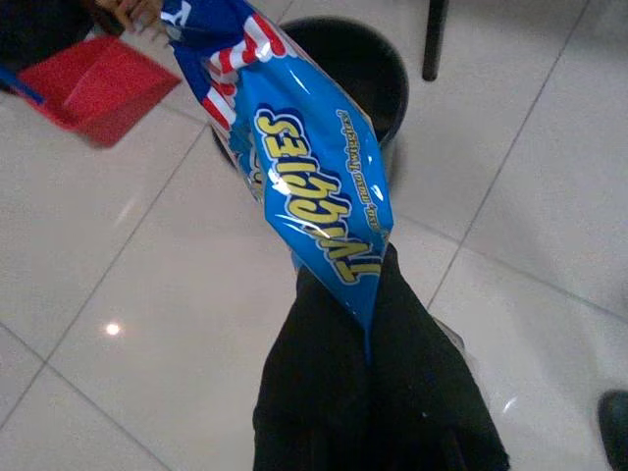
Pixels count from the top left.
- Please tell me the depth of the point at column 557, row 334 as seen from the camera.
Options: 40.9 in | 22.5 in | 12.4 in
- 22.5 in
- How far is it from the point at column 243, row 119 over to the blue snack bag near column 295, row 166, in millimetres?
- 17 mm
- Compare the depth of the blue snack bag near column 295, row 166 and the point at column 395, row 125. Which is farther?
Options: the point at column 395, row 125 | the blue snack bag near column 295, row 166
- the point at column 395, row 125
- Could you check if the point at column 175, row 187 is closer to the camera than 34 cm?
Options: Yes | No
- No
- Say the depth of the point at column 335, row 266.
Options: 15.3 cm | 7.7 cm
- 7.7 cm
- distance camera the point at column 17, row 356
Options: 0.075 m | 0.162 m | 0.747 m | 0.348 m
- 0.747 m
